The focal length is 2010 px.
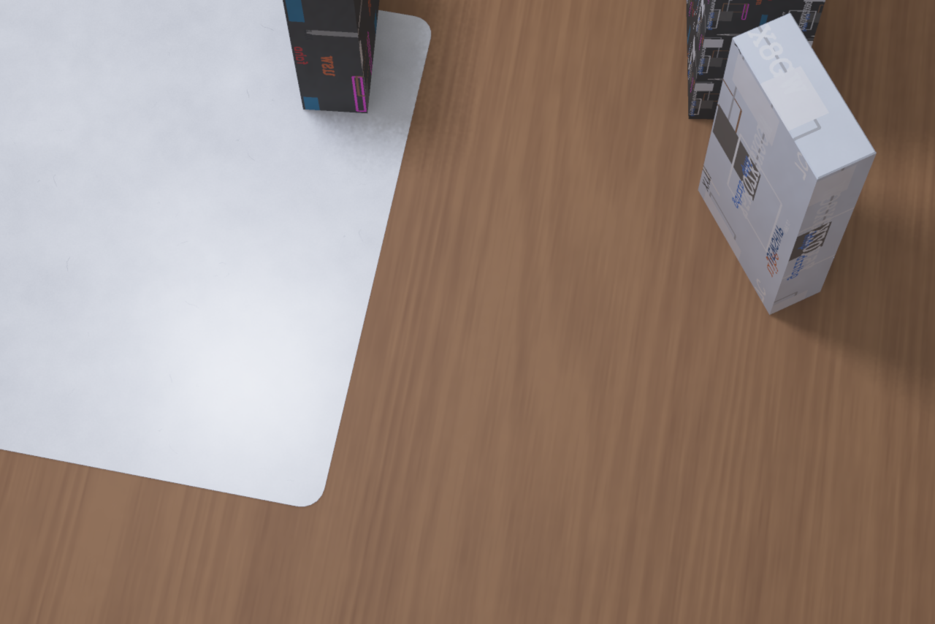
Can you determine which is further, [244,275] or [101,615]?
[244,275]

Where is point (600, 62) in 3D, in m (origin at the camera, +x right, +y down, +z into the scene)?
(0.083, -0.156, 1.257)

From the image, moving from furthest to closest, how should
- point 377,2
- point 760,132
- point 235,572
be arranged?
point 377,2
point 235,572
point 760,132

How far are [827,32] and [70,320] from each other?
50.1cm

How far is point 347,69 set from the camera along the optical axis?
1.192 metres

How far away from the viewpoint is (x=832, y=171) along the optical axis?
3.345ft

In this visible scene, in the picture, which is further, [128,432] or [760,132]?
[128,432]

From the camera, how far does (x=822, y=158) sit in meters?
1.022

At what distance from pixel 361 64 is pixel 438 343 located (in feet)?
0.560

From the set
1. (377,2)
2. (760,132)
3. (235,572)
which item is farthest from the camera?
(377,2)

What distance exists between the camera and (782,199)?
1082mm

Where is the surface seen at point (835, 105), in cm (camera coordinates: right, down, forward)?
(18.9, -10.6, 103.3)

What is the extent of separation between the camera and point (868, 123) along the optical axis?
4.066ft

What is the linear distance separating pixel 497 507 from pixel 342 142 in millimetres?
251

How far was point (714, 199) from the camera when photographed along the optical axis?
1.199 metres

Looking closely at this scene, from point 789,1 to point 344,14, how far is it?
9.76 inches

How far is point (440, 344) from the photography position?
118.9 centimetres

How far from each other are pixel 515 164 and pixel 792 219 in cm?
21.4

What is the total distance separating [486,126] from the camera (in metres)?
1.242

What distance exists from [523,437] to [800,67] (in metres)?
0.274

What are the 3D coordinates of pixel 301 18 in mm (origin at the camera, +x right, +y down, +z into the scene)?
(-94, -166, 1140)

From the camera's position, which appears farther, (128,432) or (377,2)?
(377,2)

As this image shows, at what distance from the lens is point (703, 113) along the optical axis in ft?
4.048
